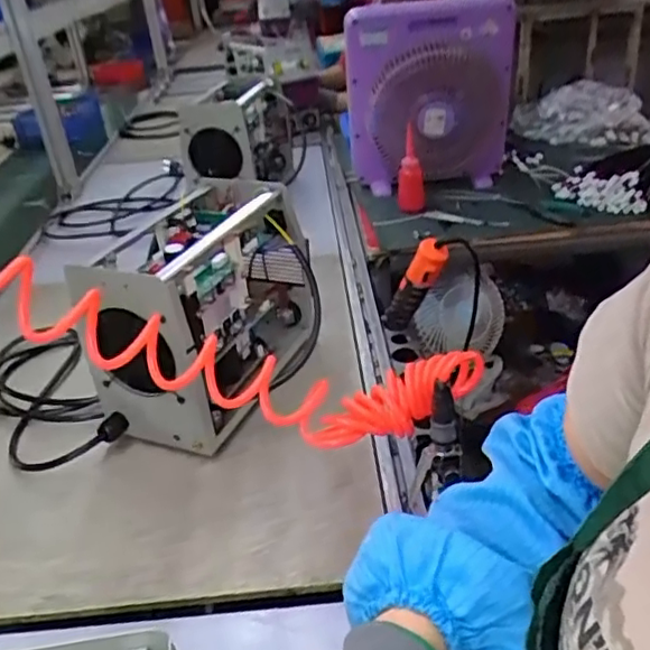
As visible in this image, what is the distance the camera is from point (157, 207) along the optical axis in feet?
4.848

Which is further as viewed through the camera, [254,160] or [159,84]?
[159,84]

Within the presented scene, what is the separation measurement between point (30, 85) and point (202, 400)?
205.8 cm

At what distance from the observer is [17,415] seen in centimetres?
86.3

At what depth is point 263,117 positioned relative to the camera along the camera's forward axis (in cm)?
131.9

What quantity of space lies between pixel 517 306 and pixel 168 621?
1237 mm

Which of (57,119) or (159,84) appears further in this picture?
(159,84)

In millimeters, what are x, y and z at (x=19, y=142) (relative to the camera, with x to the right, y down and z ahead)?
(-916, -546, 1988)

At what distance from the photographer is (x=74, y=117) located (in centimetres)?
207.6

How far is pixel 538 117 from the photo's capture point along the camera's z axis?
1560 millimetres

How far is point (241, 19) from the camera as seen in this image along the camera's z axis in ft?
7.353

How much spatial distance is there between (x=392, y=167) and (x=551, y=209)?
0.307 meters

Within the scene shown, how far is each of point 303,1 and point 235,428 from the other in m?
2.317

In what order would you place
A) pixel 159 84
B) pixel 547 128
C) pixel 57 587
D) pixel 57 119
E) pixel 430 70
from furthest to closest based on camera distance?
pixel 159 84 → pixel 57 119 → pixel 547 128 → pixel 430 70 → pixel 57 587

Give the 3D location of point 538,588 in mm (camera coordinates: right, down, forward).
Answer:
(93, 115, 290)

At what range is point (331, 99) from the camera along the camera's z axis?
5.611ft

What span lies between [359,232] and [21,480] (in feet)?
2.310

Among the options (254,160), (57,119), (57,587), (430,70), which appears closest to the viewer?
(57,587)

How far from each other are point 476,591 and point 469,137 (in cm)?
104.9

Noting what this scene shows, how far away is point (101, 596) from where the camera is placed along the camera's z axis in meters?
0.627

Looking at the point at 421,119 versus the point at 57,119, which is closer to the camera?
the point at 421,119

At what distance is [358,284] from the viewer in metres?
1.122

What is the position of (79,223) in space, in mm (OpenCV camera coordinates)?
(-521, -215, 1403)
